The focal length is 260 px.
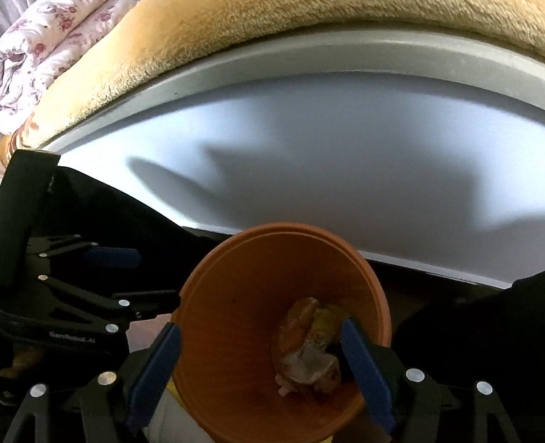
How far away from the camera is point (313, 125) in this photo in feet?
0.676

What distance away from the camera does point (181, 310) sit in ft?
0.916

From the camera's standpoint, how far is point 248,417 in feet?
0.844

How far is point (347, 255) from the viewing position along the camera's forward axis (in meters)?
0.247

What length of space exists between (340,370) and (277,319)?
5.51 inches

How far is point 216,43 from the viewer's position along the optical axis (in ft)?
0.413

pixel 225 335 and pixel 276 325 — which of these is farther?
pixel 276 325

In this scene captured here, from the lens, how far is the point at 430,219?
256 millimetres

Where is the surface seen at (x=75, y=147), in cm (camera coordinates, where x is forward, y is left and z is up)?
(35.4, 34.0, 14.5)

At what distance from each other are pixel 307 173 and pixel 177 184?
0.229m

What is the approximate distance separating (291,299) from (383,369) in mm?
348

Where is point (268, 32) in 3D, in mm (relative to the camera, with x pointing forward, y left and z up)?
(114, 1, 102)

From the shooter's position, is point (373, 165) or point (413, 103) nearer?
point (413, 103)

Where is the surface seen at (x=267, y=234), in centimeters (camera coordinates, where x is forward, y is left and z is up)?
(28.9, 0.6, -1.5)

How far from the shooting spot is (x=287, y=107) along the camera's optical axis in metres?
0.196

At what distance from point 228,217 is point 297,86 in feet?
1.058

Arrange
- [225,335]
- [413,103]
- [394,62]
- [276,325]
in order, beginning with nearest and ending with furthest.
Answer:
1. [394,62]
2. [413,103]
3. [225,335]
4. [276,325]

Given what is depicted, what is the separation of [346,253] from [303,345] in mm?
213

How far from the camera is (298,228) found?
274 mm

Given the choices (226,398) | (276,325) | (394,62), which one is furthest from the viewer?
(276,325)

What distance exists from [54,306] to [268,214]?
32.5 centimetres

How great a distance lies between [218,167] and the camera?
31.9cm

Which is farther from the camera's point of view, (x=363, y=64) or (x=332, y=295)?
(x=332, y=295)
